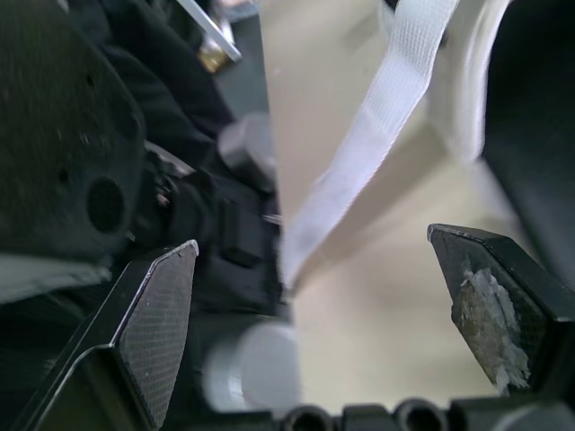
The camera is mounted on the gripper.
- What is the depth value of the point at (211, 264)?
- ~11.5 inches
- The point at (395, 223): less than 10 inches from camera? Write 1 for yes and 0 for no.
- 1
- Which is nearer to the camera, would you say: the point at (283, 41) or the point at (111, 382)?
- the point at (111, 382)
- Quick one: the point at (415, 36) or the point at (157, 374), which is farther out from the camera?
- the point at (415, 36)
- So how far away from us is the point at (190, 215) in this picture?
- ~11.0 inches
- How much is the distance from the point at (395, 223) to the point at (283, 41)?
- ~6.7 inches
